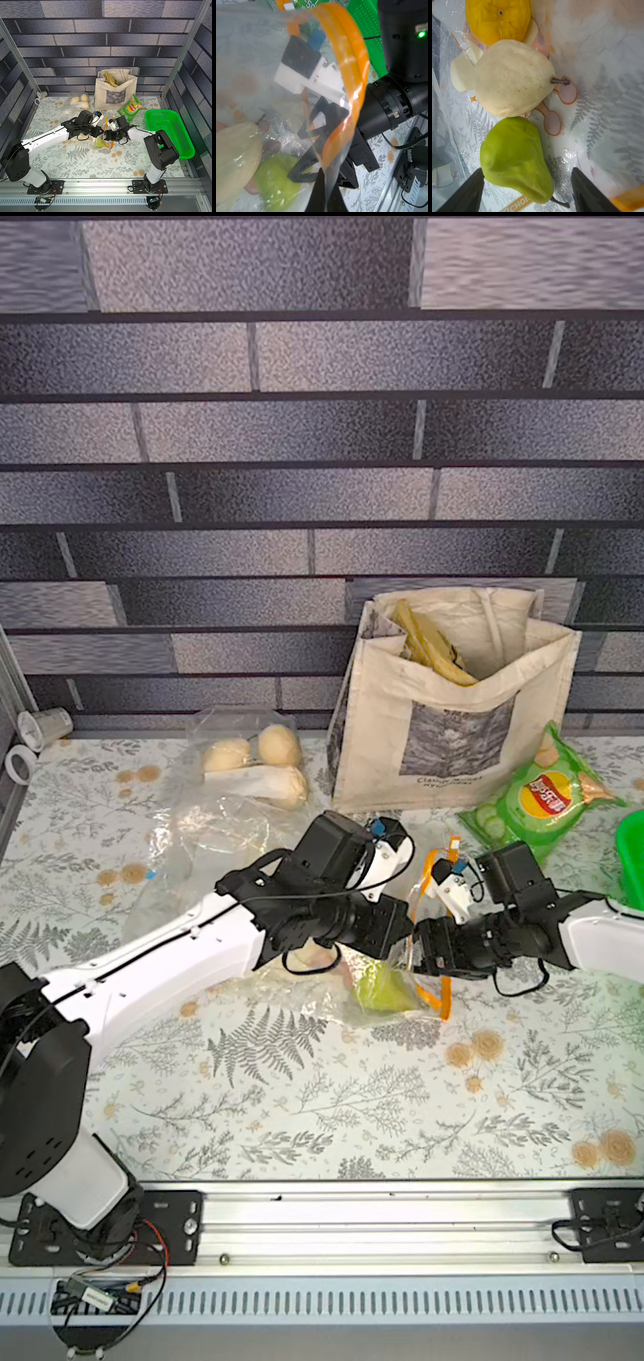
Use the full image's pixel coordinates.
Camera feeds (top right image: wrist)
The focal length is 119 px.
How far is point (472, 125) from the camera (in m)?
0.295
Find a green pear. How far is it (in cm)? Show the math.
Position in the image: (514, 160)
Endpoints: (490, 183), (544, 160)
Span in pixels = √((544 - 490)² + (183 - 160)²) = 59 px
Actual span ≈ 5.5 cm
Distance from the camera = focal length · actual span / span in pixels = 119 · 5.5 / 59 = 11.1 cm
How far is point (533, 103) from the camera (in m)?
0.113
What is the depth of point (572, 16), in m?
0.111
